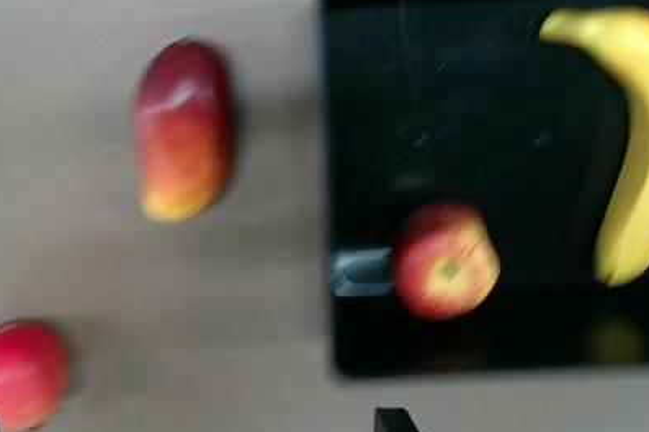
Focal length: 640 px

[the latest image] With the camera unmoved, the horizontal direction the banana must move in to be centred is left.
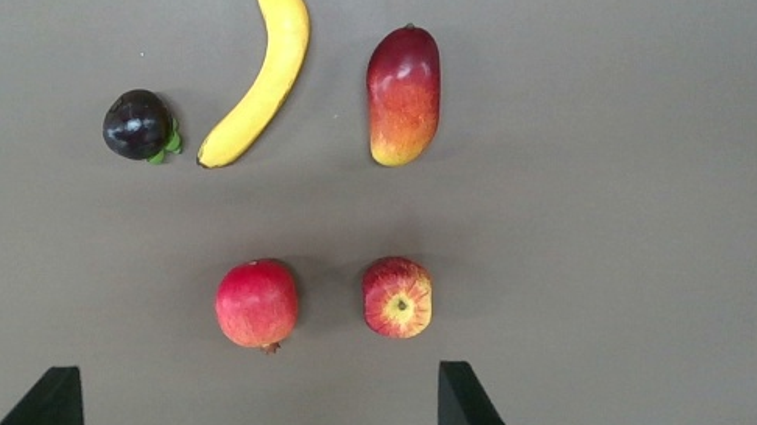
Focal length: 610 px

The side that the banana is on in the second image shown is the left.
